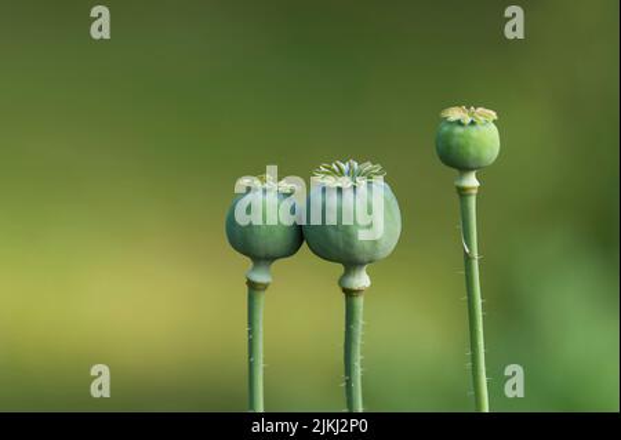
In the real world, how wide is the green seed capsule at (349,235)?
4 cm

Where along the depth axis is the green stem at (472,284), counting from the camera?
69 cm

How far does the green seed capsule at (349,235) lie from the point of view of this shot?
68 cm

